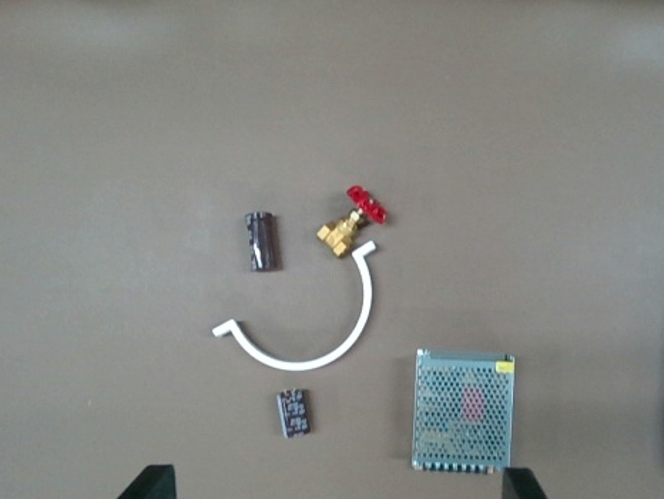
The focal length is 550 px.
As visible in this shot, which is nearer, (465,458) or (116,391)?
(465,458)

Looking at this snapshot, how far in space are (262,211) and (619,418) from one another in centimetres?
45.6

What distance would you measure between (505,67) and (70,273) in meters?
0.543

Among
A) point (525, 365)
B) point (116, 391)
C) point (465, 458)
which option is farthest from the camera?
point (116, 391)

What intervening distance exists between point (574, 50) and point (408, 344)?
0.380 metres

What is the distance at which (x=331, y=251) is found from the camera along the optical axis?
619mm

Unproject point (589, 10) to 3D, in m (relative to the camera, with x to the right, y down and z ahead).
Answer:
(0.291, -0.270, 0.620)

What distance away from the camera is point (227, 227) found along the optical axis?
63.3cm

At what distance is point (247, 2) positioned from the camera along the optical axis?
0.658m

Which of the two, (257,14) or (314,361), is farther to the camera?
(257,14)

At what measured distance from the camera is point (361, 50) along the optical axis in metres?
0.639

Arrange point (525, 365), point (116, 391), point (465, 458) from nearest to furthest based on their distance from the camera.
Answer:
1. point (465, 458)
2. point (525, 365)
3. point (116, 391)

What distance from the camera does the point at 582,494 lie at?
0.567 meters

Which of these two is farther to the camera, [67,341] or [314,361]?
[67,341]

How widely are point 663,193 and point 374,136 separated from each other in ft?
1.078

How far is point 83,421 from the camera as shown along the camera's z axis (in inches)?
24.70

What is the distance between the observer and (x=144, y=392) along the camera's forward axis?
0.624 metres

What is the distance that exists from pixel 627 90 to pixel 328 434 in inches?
20.03

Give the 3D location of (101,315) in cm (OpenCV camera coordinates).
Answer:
(-25.8, 7.6, 63.7)

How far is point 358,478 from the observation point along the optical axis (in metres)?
0.592

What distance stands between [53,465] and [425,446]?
0.417 meters

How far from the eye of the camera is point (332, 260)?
61.8 centimetres

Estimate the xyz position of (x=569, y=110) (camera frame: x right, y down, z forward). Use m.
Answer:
(0.266, -0.155, 0.610)
